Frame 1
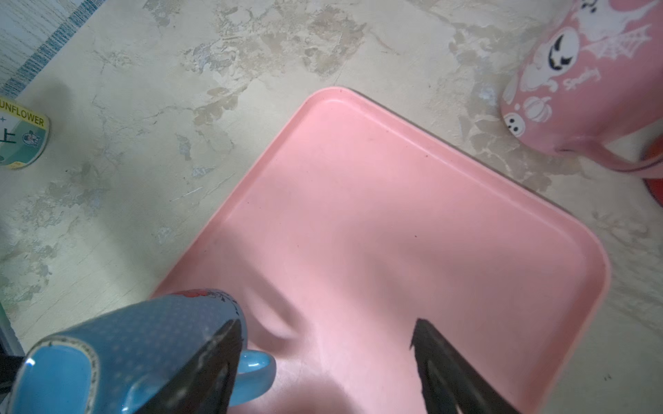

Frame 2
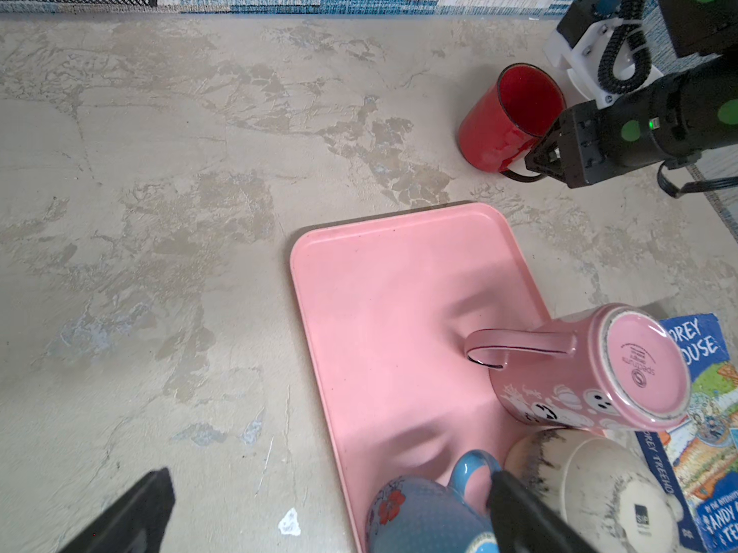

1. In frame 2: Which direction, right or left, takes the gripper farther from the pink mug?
Left.
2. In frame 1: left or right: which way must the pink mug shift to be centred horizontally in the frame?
Left.
